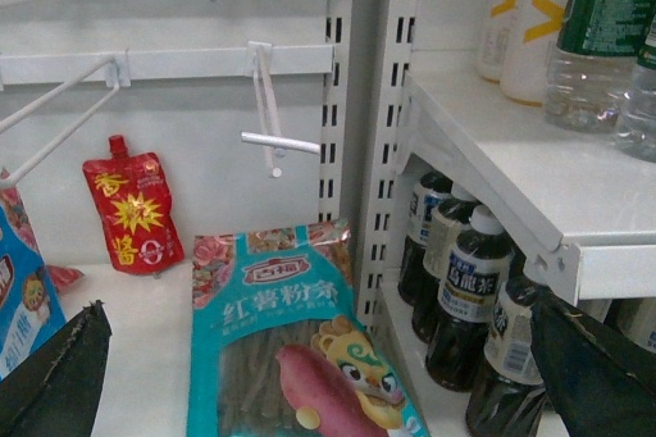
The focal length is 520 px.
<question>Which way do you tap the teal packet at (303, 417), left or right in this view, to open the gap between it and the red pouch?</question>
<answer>Right.</answer>
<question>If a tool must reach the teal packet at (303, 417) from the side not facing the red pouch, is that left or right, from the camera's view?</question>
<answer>Right.</answer>
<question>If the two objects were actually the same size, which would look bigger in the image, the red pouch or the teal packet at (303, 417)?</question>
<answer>The teal packet.</answer>
